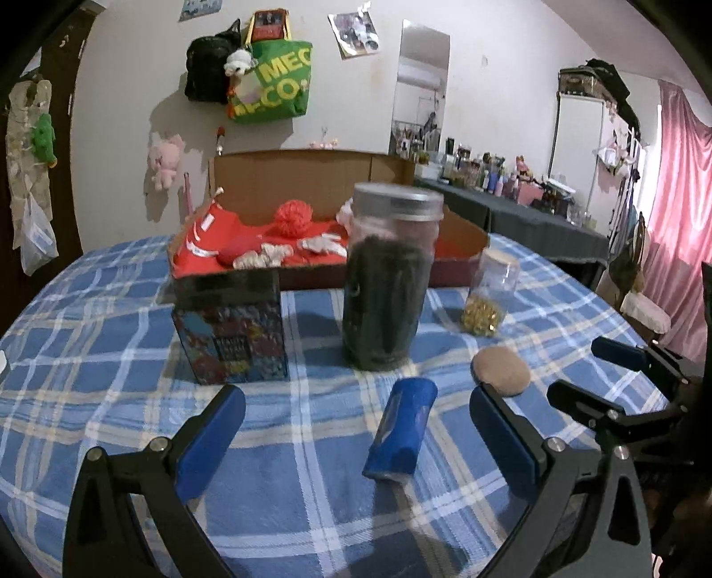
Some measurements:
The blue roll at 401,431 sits 142 mm from the camera.
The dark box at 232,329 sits 152 mm from the camera.
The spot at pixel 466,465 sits 136 mm from the camera.
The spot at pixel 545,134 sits 1316 mm from the camera.
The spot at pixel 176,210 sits 1065 mm from the camera.
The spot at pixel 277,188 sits 433 mm from the camera.
